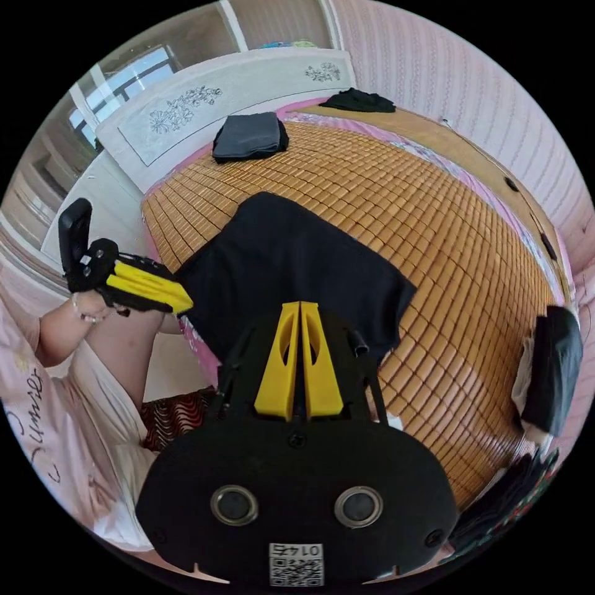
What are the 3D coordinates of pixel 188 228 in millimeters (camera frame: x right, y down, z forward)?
(-312, -211, 405)

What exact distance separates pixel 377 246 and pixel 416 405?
29.4 centimetres

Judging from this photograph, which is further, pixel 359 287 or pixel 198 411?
pixel 198 411

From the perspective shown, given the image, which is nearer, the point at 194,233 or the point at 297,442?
the point at 297,442

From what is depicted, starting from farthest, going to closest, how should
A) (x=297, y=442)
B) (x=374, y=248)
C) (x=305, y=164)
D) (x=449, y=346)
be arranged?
1. (x=305, y=164)
2. (x=374, y=248)
3. (x=449, y=346)
4. (x=297, y=442)

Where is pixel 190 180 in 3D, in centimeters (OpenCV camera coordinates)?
(-43.8, -49.7, 51.8)

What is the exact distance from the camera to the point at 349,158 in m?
0.421

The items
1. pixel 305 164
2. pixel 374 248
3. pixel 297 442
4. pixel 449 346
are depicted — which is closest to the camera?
pixel 297 442

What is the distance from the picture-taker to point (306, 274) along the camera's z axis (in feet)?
0.934

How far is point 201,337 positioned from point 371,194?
49.5 centimetres

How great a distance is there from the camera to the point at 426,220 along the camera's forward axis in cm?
31.7

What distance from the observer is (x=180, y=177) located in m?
0.557

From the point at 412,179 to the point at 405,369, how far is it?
51.5 cm

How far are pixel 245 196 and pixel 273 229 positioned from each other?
191 mm

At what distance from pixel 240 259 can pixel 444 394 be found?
17.43 inches

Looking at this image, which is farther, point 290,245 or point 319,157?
point 319,157

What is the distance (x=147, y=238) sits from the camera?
17.34 inches

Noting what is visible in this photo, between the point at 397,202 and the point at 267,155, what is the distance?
0.458 metres

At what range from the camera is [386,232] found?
0.319 metres

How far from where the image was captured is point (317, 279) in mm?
280

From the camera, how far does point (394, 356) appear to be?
0.803ft

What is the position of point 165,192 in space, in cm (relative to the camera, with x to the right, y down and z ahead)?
(-58.5, -48.7, 53.5)

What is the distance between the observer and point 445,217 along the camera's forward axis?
0.313m
